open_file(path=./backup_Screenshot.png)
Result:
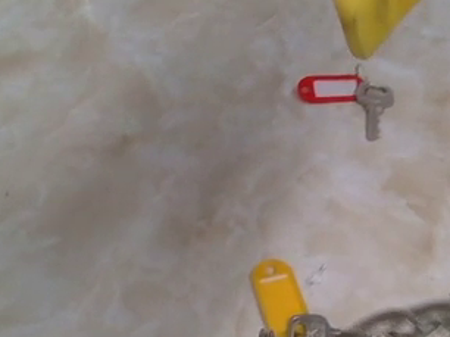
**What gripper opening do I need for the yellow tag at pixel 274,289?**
The real-world width of the yellow tag at pixel 274,289 is close to 2.3 cm.

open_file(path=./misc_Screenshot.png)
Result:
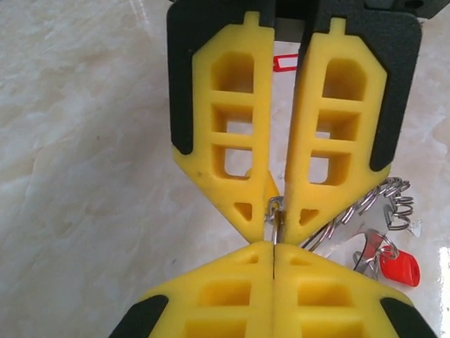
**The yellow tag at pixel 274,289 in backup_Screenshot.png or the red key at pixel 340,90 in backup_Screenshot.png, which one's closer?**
Out of the red key at pixel 340,90 in backup_Screenshot.png and the yellow tag at pixel 274,289 in backup_Screenshot.png, closest to the camera is the yellow tag.

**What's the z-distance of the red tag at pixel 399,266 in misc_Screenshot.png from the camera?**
The picture puts the red tag at pixel 399,266 in misc_Screenshot.png at a depth of 23.6 cm.

